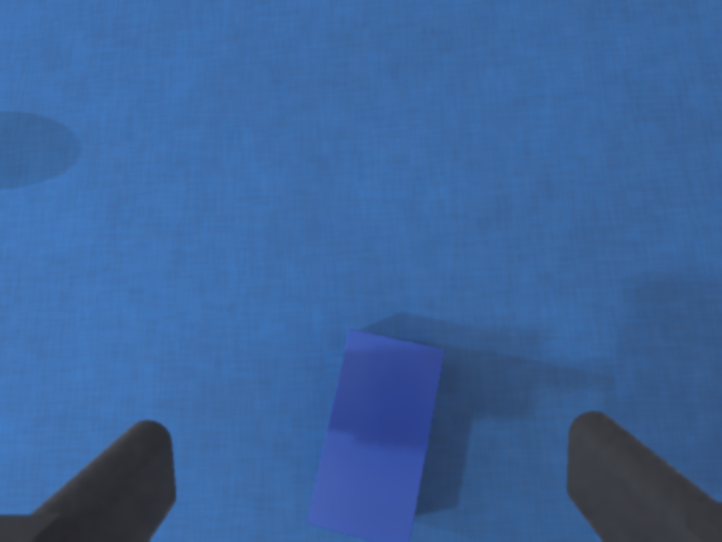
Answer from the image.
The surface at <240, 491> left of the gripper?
yes

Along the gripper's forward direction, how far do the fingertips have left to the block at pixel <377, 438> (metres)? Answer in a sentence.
Along where the gripper points, the separation between its tips and the block at pixel <377, 438> is 0.040 m.

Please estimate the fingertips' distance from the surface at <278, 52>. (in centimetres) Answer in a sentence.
The distance separating the surface at <278, 52> from the fingertips is 18.7 cm.

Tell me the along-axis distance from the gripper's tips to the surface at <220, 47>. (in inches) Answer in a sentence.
Looking down the gripper's axis, the fingertips are behind the surface at <220, 47> by 4.8 in.

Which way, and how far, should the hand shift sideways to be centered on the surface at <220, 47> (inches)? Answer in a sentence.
The left-right offset of the surface at <220, 47> with respect to the end effector is 2.9 in left.

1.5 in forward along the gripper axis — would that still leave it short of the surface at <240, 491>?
yes

